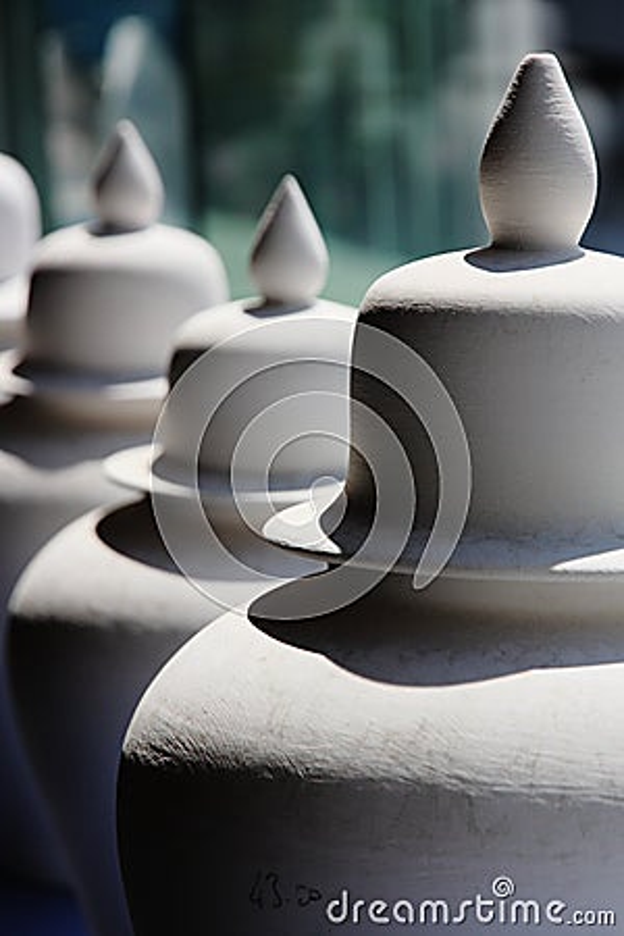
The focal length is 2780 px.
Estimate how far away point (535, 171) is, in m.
0.89
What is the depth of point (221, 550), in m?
1.12
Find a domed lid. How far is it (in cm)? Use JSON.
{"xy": [256, 379], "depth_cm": 112.4}
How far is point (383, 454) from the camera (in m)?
0.89
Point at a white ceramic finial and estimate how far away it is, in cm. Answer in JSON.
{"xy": [537, 163], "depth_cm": 89.2}
